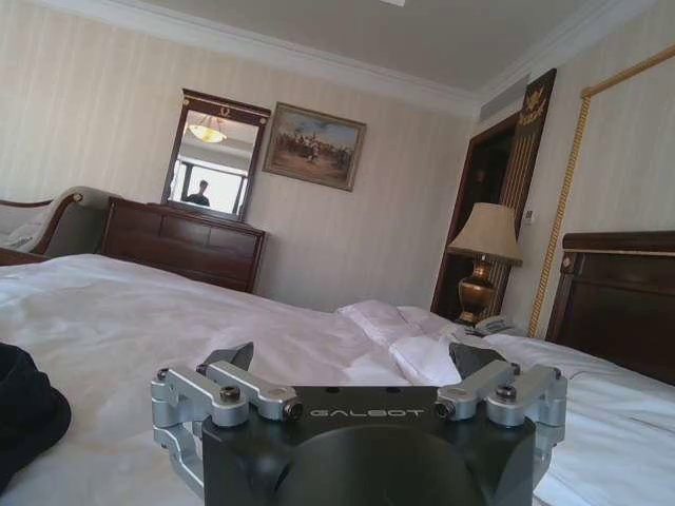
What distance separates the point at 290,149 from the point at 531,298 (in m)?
2.24

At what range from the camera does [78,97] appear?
335.7 cm

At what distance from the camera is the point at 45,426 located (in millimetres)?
410

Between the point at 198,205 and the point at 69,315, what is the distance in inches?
109.06

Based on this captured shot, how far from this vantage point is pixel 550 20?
2450 millimetres

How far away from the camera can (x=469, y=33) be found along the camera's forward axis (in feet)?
9.05

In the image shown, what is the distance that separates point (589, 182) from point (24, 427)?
2267 mm

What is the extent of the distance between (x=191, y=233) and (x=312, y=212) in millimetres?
1043

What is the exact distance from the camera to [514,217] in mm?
2345

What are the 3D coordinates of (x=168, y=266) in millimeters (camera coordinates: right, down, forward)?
(-1188, 77, 3006)

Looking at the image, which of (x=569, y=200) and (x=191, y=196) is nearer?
(x=569, y=200)

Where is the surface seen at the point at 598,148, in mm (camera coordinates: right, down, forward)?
(1283, -517, 1964)

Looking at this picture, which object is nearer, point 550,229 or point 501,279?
point 550,229

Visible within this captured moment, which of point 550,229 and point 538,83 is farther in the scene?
point 538,83

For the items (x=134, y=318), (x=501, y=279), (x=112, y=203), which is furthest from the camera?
(x=112, y=203)

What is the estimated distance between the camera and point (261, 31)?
10.981 ft

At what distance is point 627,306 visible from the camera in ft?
5.10

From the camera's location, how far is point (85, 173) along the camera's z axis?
11.106 ft

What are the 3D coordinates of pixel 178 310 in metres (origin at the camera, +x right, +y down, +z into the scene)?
(-0.384, 0.138, 1.037)

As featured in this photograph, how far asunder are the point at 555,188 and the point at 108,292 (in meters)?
2.19

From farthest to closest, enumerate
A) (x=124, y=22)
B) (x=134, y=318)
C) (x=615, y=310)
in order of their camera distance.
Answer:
(x=124, y=22)
(x=615, y=310)
(x=134, y=318)

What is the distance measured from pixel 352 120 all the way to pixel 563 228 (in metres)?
2.05

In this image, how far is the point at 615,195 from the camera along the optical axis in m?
1.79
